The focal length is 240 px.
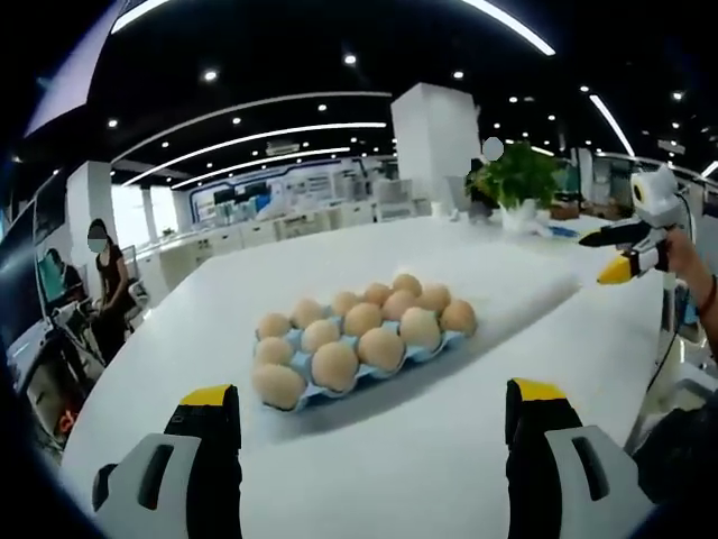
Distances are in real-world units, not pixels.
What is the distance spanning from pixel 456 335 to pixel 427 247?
476mm

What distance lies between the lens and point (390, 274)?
0.500 meters

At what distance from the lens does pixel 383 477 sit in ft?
0.403

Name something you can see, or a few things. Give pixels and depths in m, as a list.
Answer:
- white table (369, 448): 0.149 m
- blue egg tray (364, 370): 0.189 m

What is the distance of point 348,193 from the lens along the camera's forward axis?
3528mm

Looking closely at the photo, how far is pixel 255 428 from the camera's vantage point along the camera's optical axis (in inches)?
6.61

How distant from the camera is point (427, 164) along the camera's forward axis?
3269mm

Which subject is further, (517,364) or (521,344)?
(521,344)

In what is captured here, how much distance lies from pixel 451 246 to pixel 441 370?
500 millimetres

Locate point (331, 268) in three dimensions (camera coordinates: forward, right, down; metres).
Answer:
(0.579, -0.088, -0.014)

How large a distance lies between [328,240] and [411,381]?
2.487ft

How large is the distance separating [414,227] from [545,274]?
643 millimetres

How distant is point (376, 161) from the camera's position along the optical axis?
19.218ft

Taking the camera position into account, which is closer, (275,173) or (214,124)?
(214,124)

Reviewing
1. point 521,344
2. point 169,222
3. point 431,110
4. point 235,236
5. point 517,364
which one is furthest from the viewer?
point 169,222

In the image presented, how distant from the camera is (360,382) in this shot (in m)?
0.223

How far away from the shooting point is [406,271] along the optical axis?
0.507 metres

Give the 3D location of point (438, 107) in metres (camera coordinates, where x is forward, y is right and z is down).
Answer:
(2.919, 1.096, -2.598)
